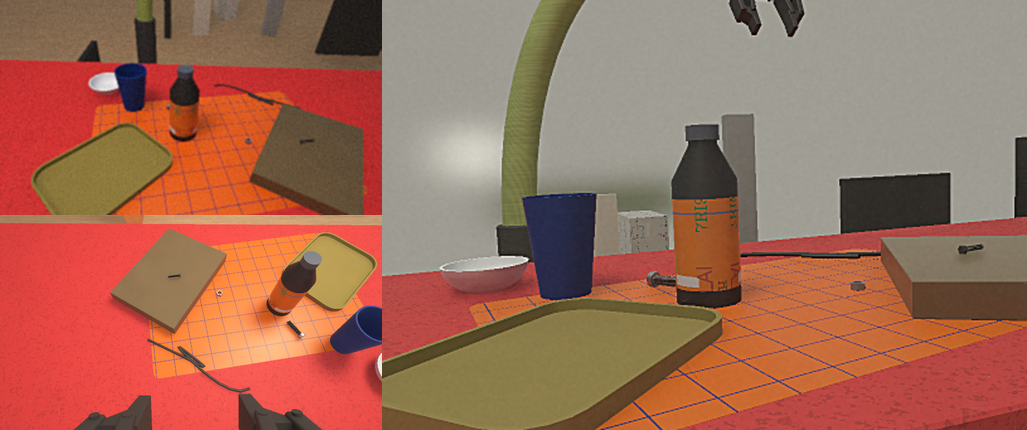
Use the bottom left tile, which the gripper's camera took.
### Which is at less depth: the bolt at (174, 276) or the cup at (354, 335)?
Of the bolt at (174, 276) and the cup at (354, 335), the one in front from the camera's view is the cup.

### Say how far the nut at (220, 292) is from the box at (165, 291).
A string stretched from the nut at (220, 292) to the box at (165, 291) would measure 13.2 cm.

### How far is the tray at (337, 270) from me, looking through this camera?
In this image, the depth of the tray at (337, 270) is roughly 54.4 cm.

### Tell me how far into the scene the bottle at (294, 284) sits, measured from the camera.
The distance from the camera to the bottle at (294, 284) is 39.5 cm.

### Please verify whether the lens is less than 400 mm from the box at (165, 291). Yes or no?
no

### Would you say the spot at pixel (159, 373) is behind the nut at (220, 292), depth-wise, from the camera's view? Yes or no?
no

